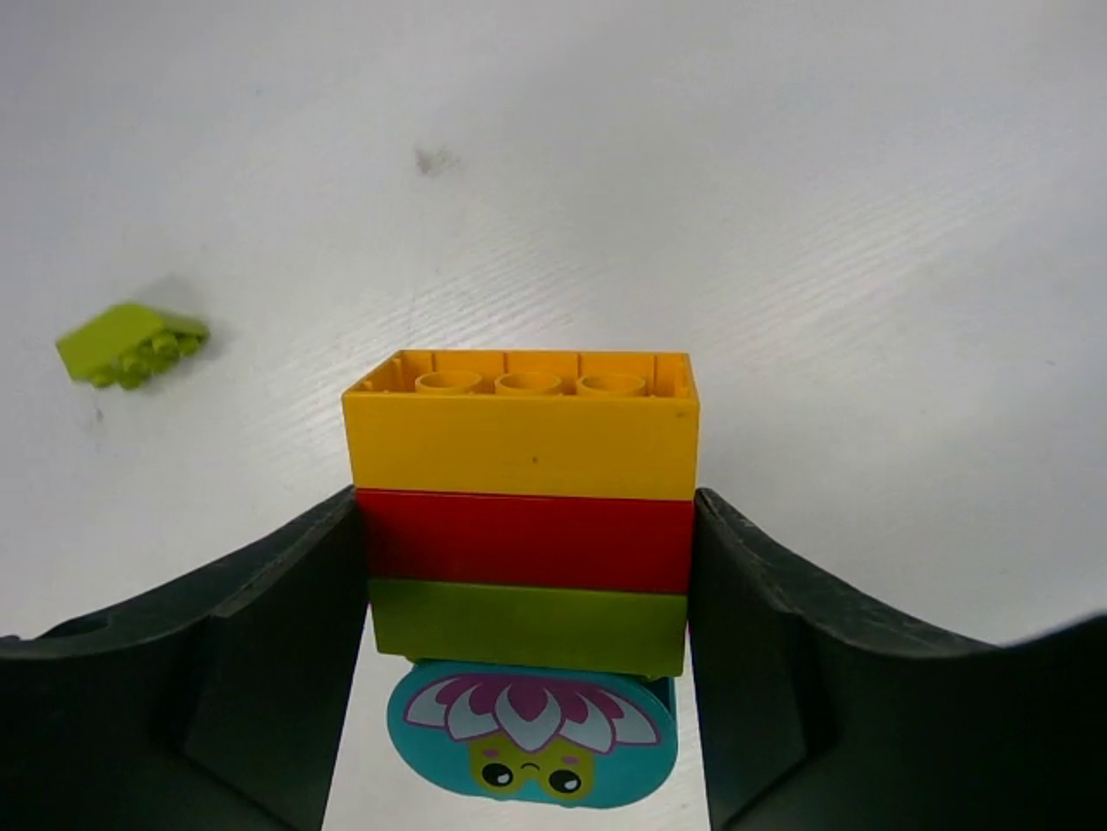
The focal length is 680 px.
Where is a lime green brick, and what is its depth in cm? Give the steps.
Position in the image: (628, 632)
Edges: (374, 619), (684, 637)
Size in the image = √((684 - 374)² + (637 - 619)²) = 311 px
True size ≈ 6.1 cm
Distance from the camera = focal length · true size / size in the image = 680 · 6.1 / 311 = 13.3 cm
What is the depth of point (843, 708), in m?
0.062
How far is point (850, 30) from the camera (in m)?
0.251
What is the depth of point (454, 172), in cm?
27.1
